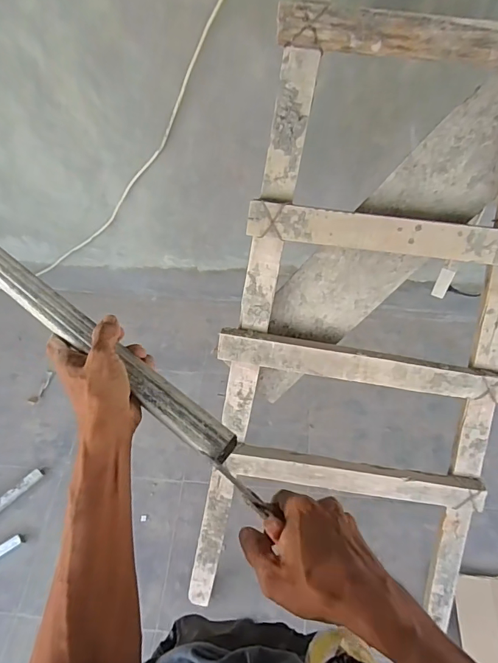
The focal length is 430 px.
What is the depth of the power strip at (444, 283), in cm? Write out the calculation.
Endpoints: (449, 268), (436, 297)
Actual size ~ 10.2 cm
Size in the image = sqrt((449 - 436)**2 + (297 - 268)**2) = 32 px
Distance from the camera = focal length * actual size / size in the image = 430 * 10.2 / 32 = 137.1 cm
